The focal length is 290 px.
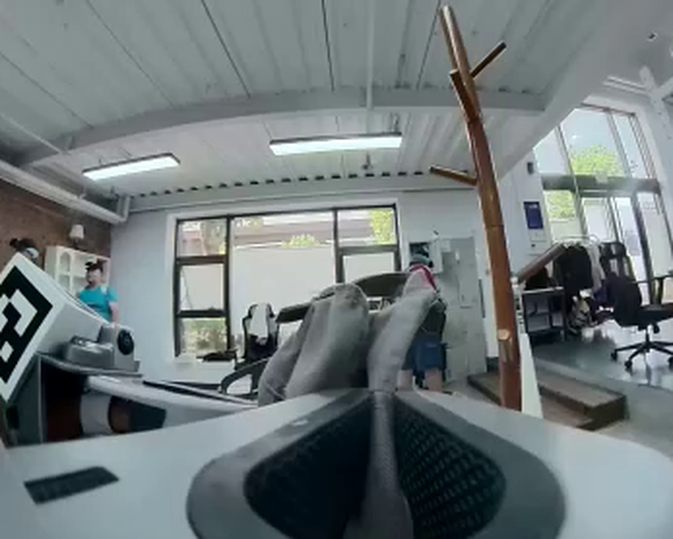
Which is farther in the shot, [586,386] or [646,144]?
[646,144]

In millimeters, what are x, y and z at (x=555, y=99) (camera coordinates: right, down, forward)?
(1847, -1464, 1835)

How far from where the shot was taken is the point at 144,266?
4188mm

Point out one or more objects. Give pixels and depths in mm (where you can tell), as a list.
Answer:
- rack (483, 206): 411 mm
- fabric (336, 334)

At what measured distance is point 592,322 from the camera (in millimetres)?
3213

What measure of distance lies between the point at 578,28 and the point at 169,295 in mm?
5435

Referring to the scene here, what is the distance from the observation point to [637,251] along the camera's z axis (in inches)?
132.75

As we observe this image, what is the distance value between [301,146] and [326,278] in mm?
2095

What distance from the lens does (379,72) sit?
6.545ft

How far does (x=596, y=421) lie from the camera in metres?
1.521

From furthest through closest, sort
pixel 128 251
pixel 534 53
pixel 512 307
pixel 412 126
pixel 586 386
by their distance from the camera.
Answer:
pixel 128 251 → pixel 412 126 → pixel 586 386 → pixel 534 53 → pixel 512 307

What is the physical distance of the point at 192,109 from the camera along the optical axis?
233.1 centimetres

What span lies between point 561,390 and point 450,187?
2.895m

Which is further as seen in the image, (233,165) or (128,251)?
(128,251)

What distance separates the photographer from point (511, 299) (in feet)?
1.250

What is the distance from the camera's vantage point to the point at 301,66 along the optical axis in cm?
197.5

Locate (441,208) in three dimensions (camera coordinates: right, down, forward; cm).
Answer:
(142.3, -83.5, 376.8)

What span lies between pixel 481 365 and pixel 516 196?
249.3cm
